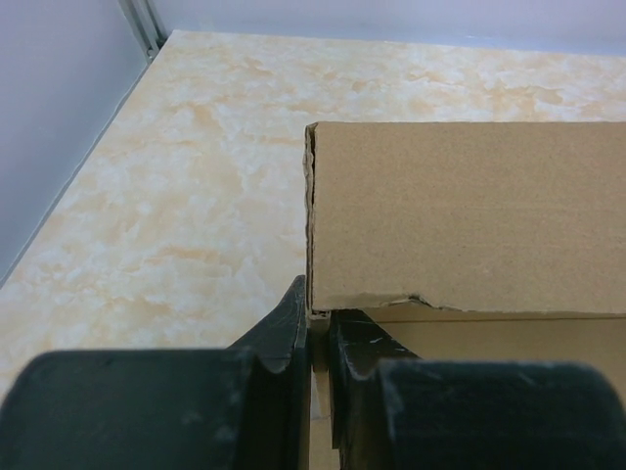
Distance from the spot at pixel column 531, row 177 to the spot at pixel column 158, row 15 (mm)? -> 569
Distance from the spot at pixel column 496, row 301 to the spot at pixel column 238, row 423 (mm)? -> 69
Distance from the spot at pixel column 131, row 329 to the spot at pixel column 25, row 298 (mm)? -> 101
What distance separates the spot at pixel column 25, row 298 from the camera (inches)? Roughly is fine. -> 12
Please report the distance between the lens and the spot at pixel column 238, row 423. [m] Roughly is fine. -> 0.03
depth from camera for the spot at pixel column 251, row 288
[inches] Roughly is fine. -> 12
